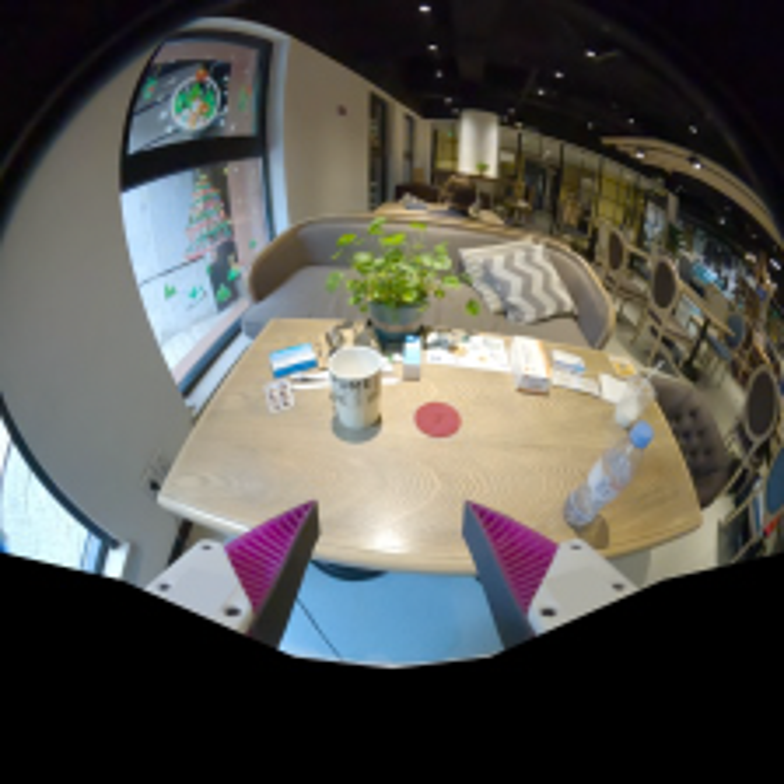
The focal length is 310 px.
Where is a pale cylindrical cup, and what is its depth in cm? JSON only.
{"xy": [355, 390], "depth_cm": 48.5}
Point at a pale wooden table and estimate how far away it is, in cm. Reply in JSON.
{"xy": [351, 484], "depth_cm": 47.4}
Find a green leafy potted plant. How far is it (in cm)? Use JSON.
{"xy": [400, 281], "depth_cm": 63.7}
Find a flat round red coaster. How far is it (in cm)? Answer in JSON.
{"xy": [439, 418], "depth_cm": 58.7}
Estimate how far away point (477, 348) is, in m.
0.768
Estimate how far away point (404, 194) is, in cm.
352.6
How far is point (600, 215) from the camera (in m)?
4.316
